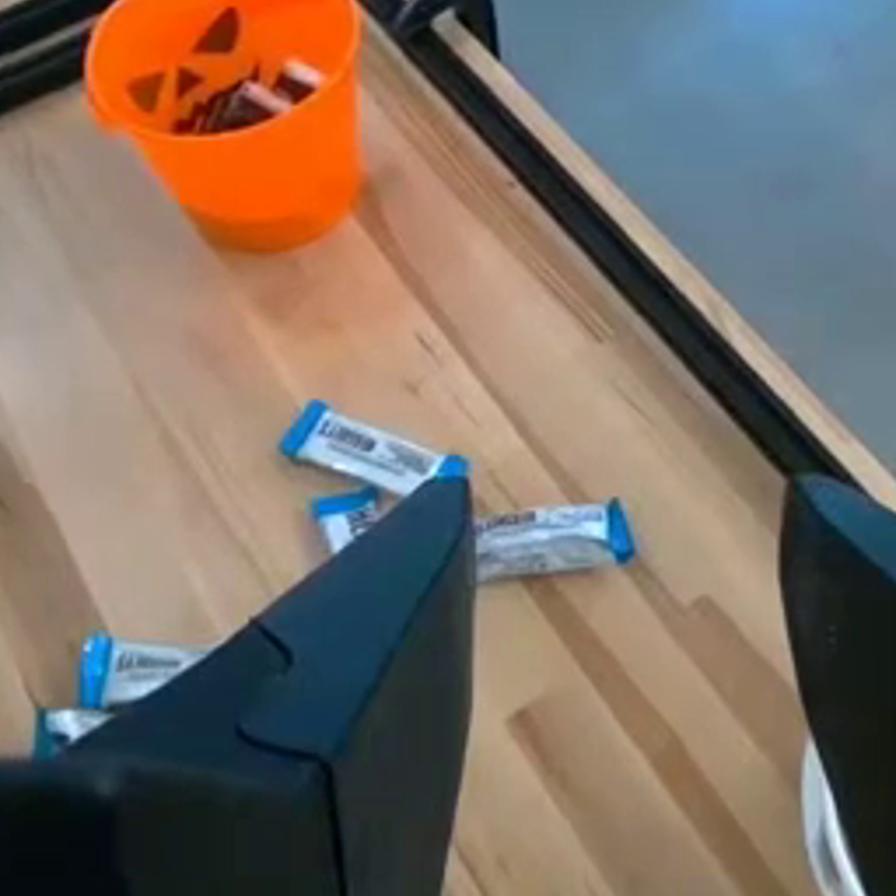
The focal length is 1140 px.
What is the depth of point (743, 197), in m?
1.800
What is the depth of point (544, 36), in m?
2.029
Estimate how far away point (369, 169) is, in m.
0.708
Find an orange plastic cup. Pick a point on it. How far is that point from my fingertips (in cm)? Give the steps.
Where the fingertips would meet: pixel (647, 522), depth ≈ 10.9 cm
Orange plastic cup: pixel (239, 12), depth ≈ 67.4 cm
Ahead = object depth - fingertip depth = 67.4 - 10.9 = 56.5 cm
Right of the fingertips ≈ -18.8 cm
Down from the fingertips ≈ -20.7 cm
Distance = √(ahead² + right² + down²) = √(56.5² + (-18.8)² + (-20.7)²) = 63.0 cm
